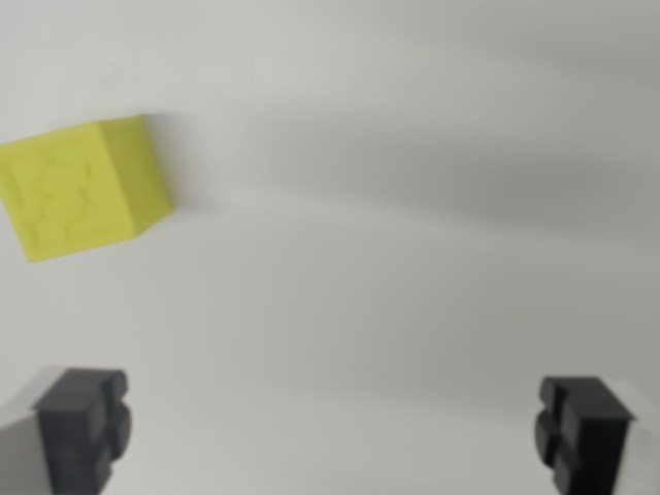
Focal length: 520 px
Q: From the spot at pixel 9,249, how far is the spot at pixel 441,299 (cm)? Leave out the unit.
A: 24.4
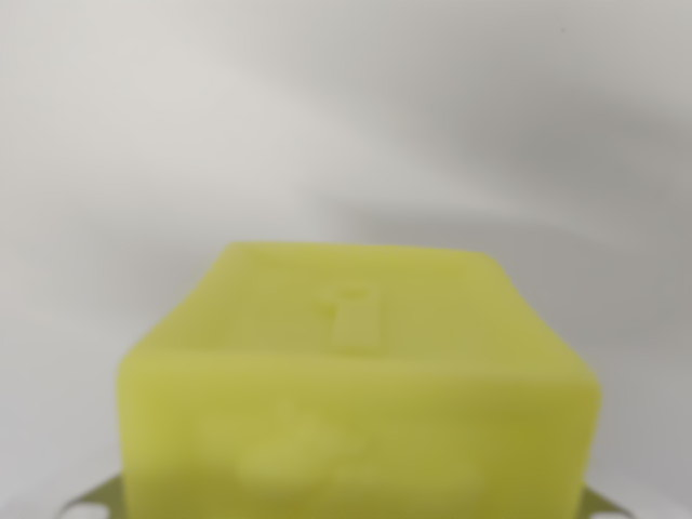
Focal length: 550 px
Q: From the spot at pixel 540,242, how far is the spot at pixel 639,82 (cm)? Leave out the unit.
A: 5.0
